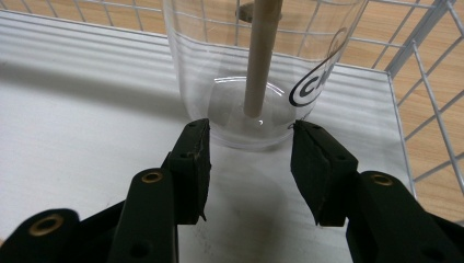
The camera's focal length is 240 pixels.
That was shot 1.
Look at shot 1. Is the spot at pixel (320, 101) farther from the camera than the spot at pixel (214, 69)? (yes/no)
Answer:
yes
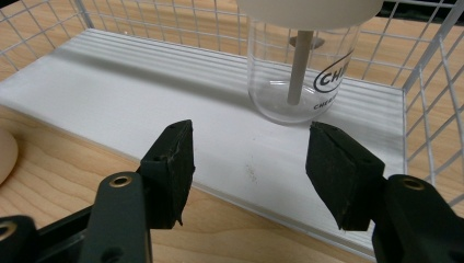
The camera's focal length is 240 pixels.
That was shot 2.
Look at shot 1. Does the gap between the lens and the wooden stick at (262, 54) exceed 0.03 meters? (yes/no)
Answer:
yes
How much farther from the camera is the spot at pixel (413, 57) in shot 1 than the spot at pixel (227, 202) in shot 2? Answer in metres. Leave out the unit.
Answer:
0.031
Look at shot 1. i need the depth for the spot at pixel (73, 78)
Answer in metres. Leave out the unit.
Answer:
0.154
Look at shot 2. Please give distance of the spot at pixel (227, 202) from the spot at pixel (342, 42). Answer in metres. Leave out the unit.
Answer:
0.126
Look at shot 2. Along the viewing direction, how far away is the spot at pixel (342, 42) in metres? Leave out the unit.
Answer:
0.134
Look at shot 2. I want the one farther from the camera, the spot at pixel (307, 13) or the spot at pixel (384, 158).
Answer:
spot at pixel (384, 158)
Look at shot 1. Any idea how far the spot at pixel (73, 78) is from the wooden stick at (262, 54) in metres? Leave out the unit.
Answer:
0.141
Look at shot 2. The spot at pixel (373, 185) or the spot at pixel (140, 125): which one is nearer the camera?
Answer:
spot at pixel (373, 185)
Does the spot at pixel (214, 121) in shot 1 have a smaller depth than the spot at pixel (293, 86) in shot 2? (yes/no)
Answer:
yes
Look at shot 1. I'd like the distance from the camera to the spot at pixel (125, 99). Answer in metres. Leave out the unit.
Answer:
0.145
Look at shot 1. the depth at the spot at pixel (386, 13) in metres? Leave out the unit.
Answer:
0.236
